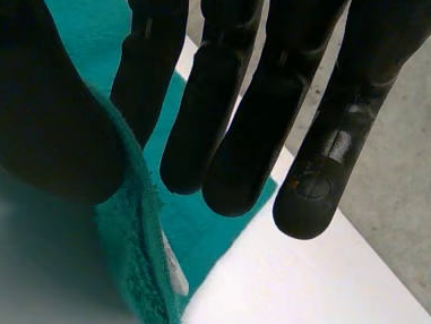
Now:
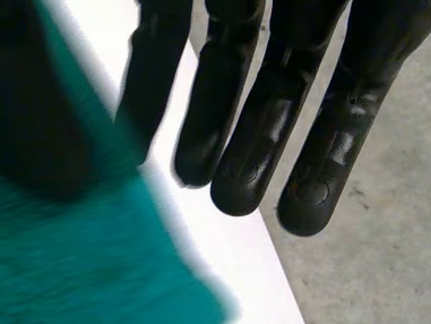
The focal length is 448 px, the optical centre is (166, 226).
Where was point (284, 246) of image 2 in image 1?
[392, 258]
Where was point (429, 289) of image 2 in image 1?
out of view
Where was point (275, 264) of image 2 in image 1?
[390, 276]
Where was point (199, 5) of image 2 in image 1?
hidden
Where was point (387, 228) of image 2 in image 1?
out of view
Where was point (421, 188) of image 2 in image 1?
out of view
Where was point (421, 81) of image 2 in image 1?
out of view
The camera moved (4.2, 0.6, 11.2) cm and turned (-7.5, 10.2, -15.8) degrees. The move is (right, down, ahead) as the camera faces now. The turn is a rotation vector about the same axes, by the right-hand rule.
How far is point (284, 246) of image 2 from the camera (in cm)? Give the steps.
Same point in image 1: (392, 258)
Lens distortion: small
With the camera's turn undone = (392, 258) rotated by (7.5, -10.2, 15.8) degrees = (291, 245)
Shift in x = 291 - 284 = 7 px, too small to triangulate
Depth: about 52.4 cm
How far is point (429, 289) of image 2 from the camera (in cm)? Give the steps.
Same point in image 1: out of view, so can't triangulate
Depth: about 47.6 cm
